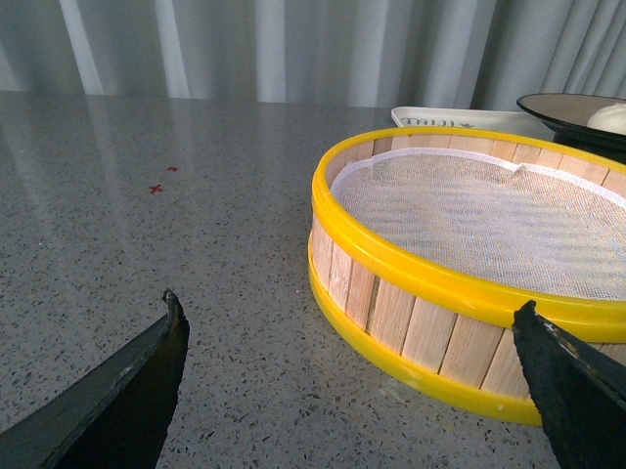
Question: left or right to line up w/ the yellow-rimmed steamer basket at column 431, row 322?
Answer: Right

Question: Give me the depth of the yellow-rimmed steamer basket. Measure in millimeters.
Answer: Roughly 164 mm

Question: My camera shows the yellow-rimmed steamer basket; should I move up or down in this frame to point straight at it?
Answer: Down

